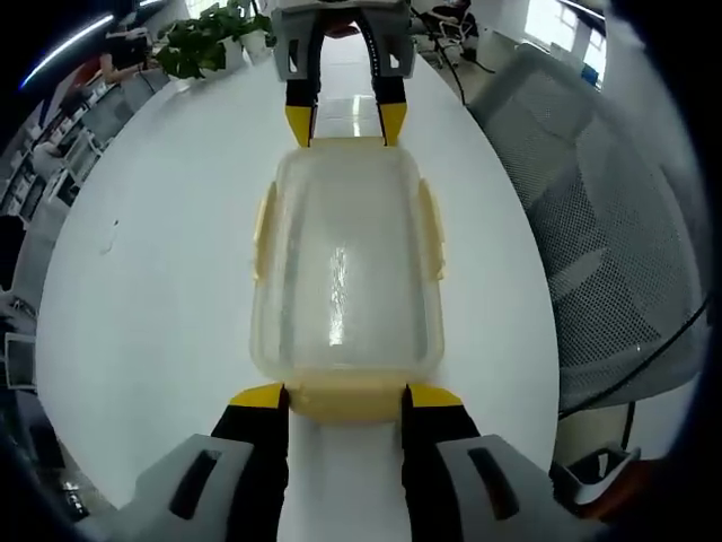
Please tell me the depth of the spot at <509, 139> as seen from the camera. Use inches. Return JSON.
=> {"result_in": 10.0}
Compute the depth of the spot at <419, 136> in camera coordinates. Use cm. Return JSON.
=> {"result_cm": 25.5}
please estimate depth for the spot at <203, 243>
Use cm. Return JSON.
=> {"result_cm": 21.1}
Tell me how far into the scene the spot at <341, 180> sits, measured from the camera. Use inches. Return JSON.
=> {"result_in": 6.6}
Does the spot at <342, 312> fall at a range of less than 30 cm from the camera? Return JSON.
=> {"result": true}
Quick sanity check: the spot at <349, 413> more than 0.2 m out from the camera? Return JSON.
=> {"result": false}
